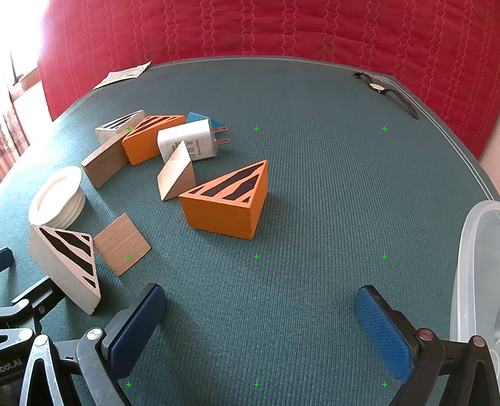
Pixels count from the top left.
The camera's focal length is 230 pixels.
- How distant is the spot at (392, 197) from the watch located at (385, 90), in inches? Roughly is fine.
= 11
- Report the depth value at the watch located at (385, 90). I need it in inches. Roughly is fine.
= 12
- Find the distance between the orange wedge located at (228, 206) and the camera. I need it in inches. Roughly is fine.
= 5
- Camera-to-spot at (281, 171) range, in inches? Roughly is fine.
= 7
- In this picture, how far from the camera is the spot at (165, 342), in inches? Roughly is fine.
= 4
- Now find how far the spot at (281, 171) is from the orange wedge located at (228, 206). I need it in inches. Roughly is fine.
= 3
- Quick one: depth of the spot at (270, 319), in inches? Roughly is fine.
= 4
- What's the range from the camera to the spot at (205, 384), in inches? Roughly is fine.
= 3
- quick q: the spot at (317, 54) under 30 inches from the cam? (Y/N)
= Y.
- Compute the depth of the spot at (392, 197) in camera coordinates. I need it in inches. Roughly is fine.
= 6
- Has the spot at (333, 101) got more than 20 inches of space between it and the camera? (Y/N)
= N.
